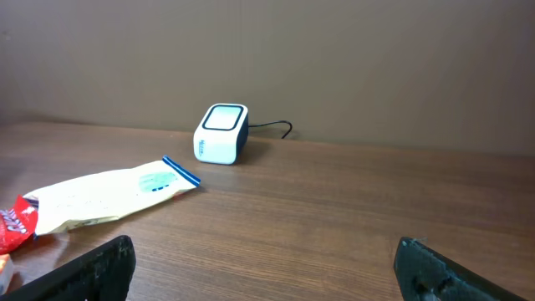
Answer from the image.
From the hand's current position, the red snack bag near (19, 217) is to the left.
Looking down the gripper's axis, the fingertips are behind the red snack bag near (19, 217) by twenty-two centimetres.
